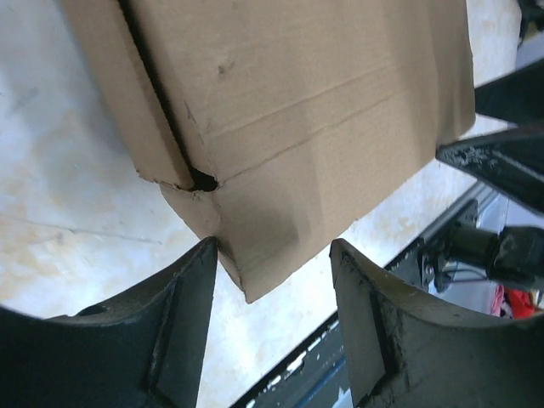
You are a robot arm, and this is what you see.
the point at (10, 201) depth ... 0.158 metres
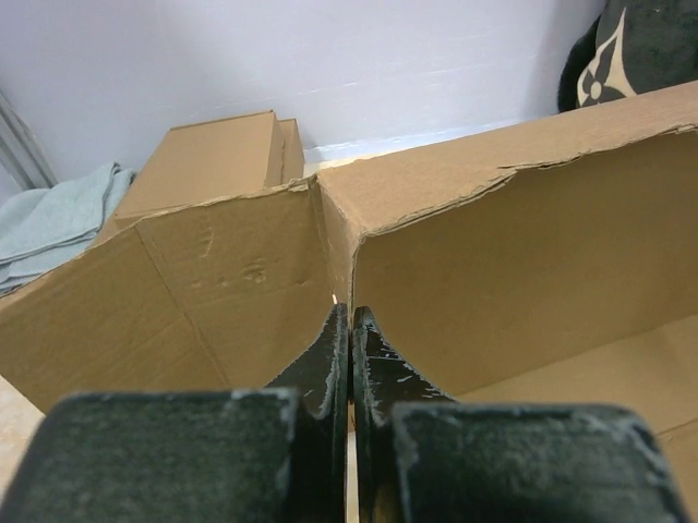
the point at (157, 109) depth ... 0.566 metres
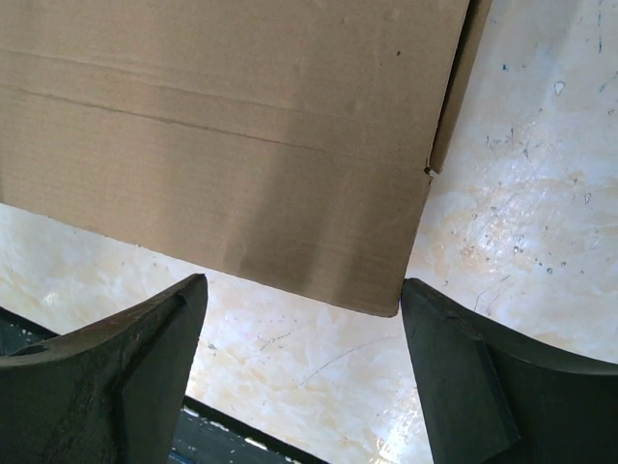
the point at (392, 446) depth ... 0.280 metres
